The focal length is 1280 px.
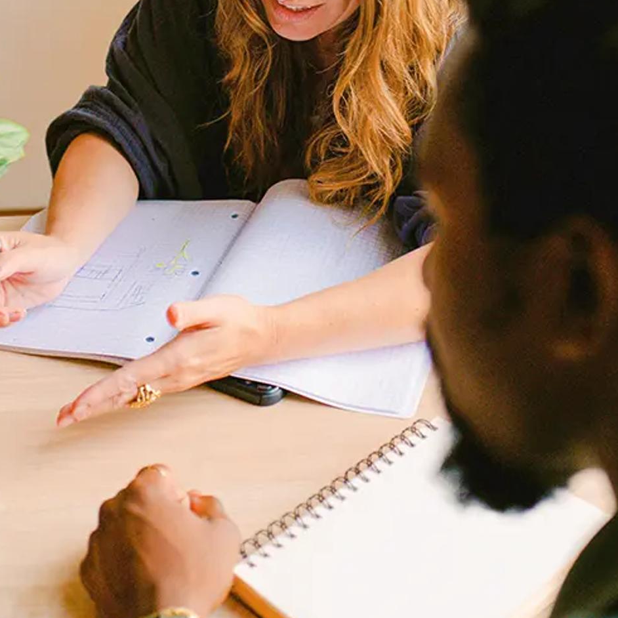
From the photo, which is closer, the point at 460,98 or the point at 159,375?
the point at 460,98

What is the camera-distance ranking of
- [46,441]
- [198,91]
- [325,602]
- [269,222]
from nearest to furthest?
1. [325,602]
2. [46,441]
3. [269,222]
4. [198,91]

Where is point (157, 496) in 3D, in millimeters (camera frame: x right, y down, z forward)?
(-100, 123, 853)

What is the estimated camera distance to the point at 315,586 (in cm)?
82

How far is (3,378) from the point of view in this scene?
105 centimetres

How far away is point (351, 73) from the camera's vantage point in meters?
1.33

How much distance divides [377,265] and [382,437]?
0.27 m

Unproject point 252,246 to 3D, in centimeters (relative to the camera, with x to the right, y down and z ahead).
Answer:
(-5, -6, 120)

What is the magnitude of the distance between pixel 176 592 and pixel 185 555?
0.03 metres

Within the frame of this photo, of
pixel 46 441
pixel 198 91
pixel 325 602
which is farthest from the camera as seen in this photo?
pixel 198 91

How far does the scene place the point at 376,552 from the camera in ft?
2.77

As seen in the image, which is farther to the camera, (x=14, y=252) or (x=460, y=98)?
(x=14, y=252)

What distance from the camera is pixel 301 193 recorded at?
131 cm

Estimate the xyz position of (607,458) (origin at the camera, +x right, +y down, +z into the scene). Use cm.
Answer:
(12, 6, 54)

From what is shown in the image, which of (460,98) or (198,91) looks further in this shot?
(198,91)

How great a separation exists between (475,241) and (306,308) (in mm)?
545

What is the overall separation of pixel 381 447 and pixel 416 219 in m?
0.33

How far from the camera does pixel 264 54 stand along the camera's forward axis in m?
1.42

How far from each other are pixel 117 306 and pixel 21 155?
275 mm

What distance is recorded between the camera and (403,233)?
4.04 feet

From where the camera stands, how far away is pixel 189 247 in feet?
4.05

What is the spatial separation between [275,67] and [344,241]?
0.29 m

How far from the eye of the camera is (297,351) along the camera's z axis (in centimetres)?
106
